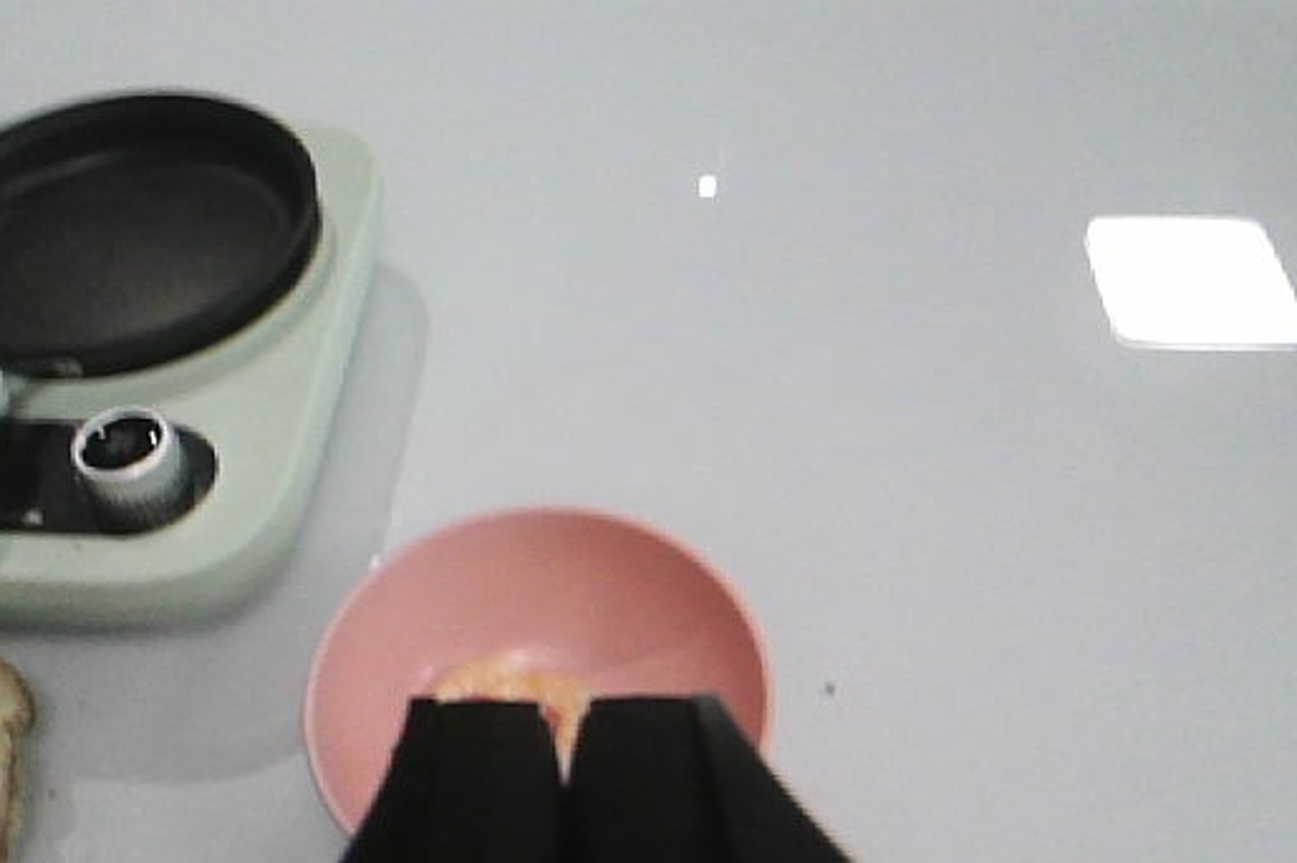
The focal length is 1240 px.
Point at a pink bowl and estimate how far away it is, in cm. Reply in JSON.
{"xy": [586, 596], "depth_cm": 41.0}
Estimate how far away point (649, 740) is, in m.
0.104
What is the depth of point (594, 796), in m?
0.097
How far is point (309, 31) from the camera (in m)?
0.714
